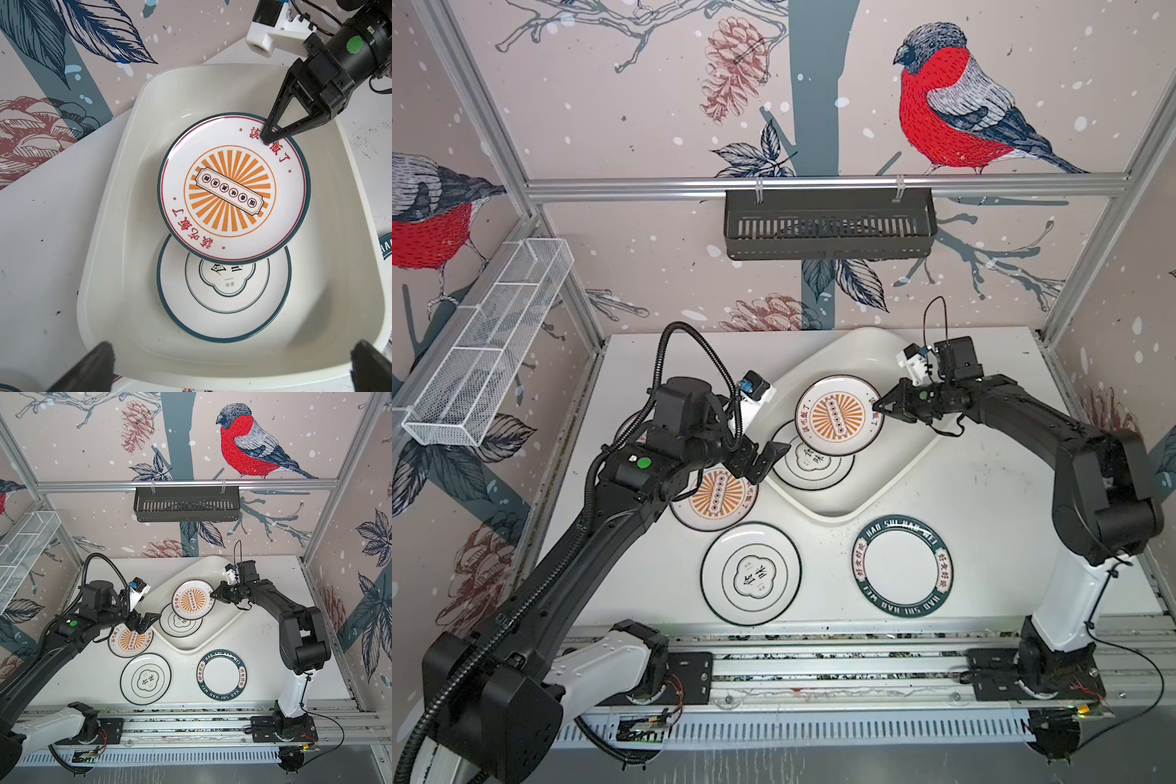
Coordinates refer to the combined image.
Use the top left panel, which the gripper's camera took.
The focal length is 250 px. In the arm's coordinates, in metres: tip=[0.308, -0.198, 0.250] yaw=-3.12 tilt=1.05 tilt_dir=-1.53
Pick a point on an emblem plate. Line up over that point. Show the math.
Emblem plate: pixel (224, 298)
Where the gripper would land: (234, 373)
Error right in the picture ~ -0.012 m
Error up in the picture ~ 0.082 m
Picture right, in the arm's axes = (cos(yaw), sin(yaw)) = (cos(-3.12), sin(-3.12)) = (-1.000, -0.022)
Picture up, in the arm's axes = (-sin(yaw), cos(yaw)) = (0.022, -1.000)
Move = error right * picture right + error up * picture up = -0.012 * (-1.000, -0.022) + 0.082 * (0.022, -1.000) = (0.014, -0.082) m
New position = tip + move = (0.308, -0.198) + (0.014, -0.082) = (0.322, -0.280) m
Distance to move = sqrt(0.014**2 + (-0.082)**2) = 0.083 m
Lined up before the move (within 0.02 m)? 0.083 >= 0.02, so no
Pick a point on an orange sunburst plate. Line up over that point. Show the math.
Orange sunburst plate: pixel (233, 188)
Where the gripper would land: (234, 373)
Error right in the picture ~ 0.003 m
Error up in the picture ~ 0.178 m
Picture right, in the arm's axes = (cos(yaw), sin(yaw)) = (cos(-3.12), sin(-3.12)) = (-1.000, -0.022)
Picture up, in the arm's axes = (-sin(yaw), cos(yaw)) = (0.022, -1.000)
Move = error right * picture right + error up * picture up = 0.003 * (-1.000, -0.022) + 0.178 * (0.022, -1.000) = (0.001, -0.178) m
New position = tip + move = (0.308, -0.198) + (0.001, -0.178) = (0.309, -0.376) m
Distance to move = sqrt(0.001**2 + (-0.178)**2) = 0.178 m
Lined up before the move (within 0.02 m)? 0.178 >= 0.02, so no
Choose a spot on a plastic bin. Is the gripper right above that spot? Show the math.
Plastic bin: pixel (119, 233)
Where the gripper would land: (234, 373)
Error right in the picture ~ -0.151 m
Error up in the picture ~ 0.149 m
Picture right, in the arm's axes = (cos(yaw), sin(yaw)) = (cos(-3.12), sin(-3.12)) = (-1.000, -0.022)
Picture up, in the arm's axes = (-sin(yaw), cos(yaw)) = (0.022, -1.000)
Move = error right * picture right + error up * picture up = -0.151 * (-1.000, -0.022) + 0.149 * (0.022, -1.000) = (0.154, -0.146) m
New position = tip + move = (0.308, -0.198) + (0.154, -0.146) = (0.462, -0.344) m
Distance to move = sqrt(0.154**2 + (-0.146)**2) = 0.212 m
Lined up (within 0.02 m)? 0.212 >= 0.02, so no
